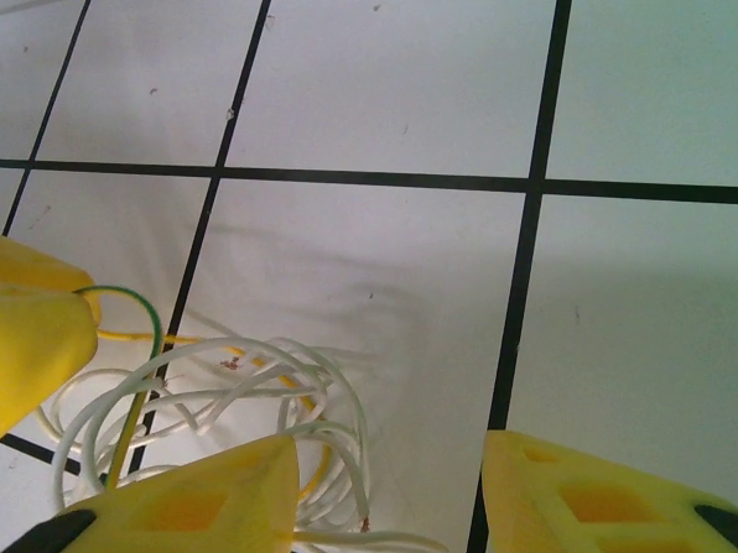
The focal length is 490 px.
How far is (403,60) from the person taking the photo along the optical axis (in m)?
0.143

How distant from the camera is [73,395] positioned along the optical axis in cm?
16.0

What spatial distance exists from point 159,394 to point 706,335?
0.462ft

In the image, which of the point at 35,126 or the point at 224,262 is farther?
the point at 35,126

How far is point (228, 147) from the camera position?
161mm

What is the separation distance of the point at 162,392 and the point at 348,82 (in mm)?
107

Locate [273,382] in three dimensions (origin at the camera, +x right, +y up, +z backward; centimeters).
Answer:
(-2.6, -2.9, -13.3)

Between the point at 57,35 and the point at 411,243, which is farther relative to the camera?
the point at 57,35

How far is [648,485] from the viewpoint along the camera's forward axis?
0.068 meters

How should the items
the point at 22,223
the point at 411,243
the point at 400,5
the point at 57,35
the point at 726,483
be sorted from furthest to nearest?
the point at 57,35
the point at 22,223
the point at 400,5
the point at 411,243
the point at 726,483

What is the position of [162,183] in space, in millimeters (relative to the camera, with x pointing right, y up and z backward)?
(-71, 32, -168)

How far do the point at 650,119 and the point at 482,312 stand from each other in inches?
2.34

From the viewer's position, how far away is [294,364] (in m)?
0.128

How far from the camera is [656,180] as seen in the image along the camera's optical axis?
0.354 feet

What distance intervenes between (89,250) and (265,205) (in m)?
0.074

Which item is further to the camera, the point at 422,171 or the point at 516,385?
the point at 422,171

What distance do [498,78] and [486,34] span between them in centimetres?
1.5

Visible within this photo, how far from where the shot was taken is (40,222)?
190mm

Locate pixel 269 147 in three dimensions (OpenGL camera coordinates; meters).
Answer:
(-0.031, 0.040, -0.154)

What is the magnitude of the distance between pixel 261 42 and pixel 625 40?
0.113 meters

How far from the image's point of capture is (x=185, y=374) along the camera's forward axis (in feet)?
0.475

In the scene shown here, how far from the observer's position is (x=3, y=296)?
0.094 m

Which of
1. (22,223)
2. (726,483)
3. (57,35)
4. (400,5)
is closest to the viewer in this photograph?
(726,483)
